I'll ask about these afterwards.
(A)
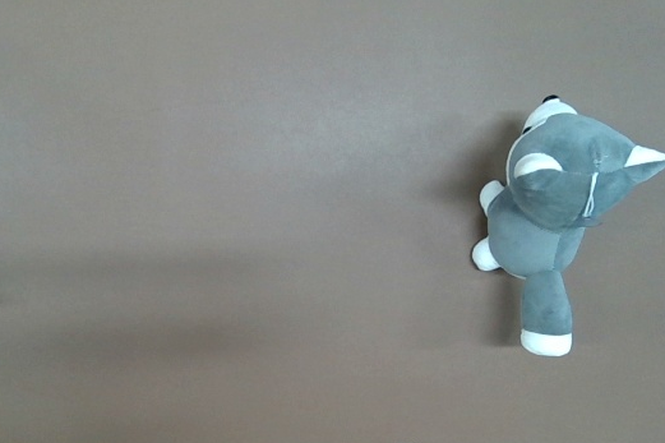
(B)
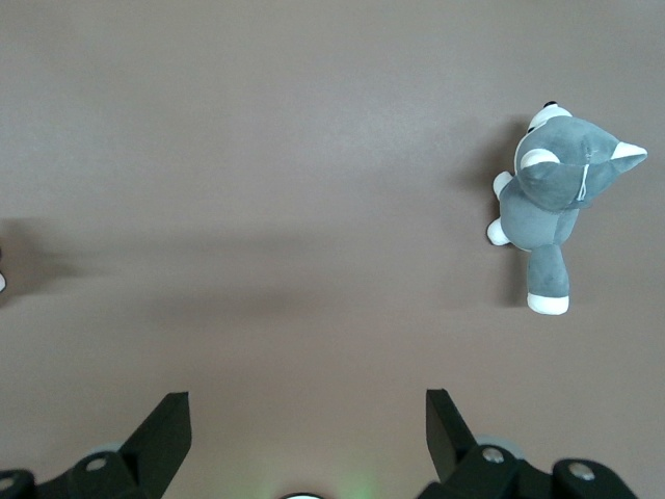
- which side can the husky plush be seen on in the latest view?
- right
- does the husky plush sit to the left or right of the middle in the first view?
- right
